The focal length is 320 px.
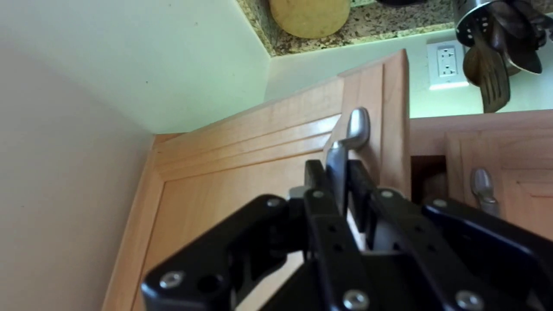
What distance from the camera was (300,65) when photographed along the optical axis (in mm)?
803

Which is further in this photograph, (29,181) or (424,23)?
(424,23)

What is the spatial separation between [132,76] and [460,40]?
23.45 inches

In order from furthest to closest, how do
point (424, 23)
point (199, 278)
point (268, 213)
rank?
point (424, 23) → point (268, 213) → point (199, 278)

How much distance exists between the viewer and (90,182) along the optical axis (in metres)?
0.372

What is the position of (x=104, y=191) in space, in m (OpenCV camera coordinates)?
(-0.214, 0.043, 0.389)

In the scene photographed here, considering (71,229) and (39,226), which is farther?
(71,229)

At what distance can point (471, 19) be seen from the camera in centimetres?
58.1

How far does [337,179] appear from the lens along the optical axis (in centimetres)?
16.5

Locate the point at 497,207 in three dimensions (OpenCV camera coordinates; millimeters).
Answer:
(165, 39, 240)

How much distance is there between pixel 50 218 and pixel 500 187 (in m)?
0.423

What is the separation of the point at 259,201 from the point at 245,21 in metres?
0.686

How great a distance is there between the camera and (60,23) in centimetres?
34.4

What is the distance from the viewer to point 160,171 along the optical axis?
39.9 centimetres

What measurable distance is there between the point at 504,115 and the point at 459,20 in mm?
381

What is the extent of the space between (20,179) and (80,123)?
0.279 feet

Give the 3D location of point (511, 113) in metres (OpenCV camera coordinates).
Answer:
(0.214, -0.039, 0.292)

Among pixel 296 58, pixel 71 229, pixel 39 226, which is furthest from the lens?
pixel 296 58

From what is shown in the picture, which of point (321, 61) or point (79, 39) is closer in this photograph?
point (79, 39)

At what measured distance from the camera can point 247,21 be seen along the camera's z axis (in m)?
0.727

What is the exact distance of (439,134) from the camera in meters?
0.308

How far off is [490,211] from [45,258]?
412mm

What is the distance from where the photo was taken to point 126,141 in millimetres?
420
